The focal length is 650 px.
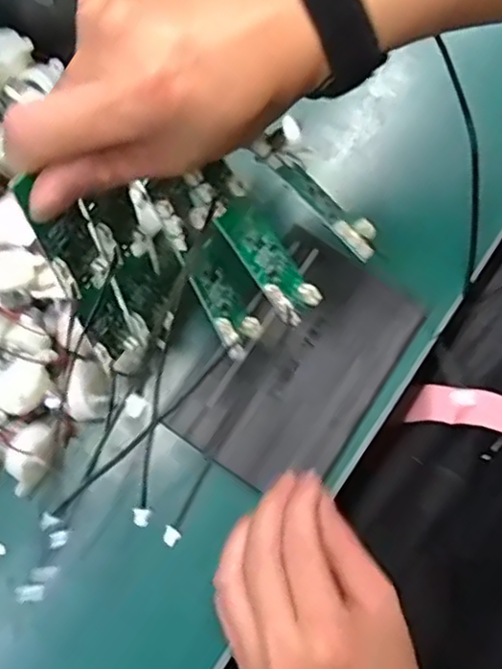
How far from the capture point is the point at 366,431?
0.396 metres

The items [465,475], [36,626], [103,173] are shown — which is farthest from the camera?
[465,475]

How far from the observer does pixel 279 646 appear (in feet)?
1.047

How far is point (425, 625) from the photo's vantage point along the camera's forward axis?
438mm

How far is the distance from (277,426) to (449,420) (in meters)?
0.171

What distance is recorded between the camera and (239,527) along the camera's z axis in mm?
356

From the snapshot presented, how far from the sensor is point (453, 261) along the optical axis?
0.454 m

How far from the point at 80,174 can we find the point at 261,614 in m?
0.225

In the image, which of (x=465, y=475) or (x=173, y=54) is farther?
(x=465, y=475)

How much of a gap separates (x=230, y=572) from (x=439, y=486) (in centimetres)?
20.4

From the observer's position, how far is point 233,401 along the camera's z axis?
0.388 metres

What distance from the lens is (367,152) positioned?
1.464ft

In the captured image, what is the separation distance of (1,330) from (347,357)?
201mm

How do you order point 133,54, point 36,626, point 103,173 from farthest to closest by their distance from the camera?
point 36,626 → point 103,173 → point 133,54

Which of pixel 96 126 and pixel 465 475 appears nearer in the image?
pixel 96 126

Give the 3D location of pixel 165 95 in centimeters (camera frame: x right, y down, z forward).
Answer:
(-2.9, -8.1, 21.6)

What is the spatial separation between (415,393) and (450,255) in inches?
4.74

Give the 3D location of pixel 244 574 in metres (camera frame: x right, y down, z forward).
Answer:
(-0.003, 0.119, 0.336)

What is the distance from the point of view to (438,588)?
18.49 inches

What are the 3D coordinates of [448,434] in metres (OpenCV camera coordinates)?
(0.148, 0.074, 0.493)

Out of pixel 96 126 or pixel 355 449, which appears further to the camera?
pixel 355 449

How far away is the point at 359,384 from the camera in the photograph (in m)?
0.399
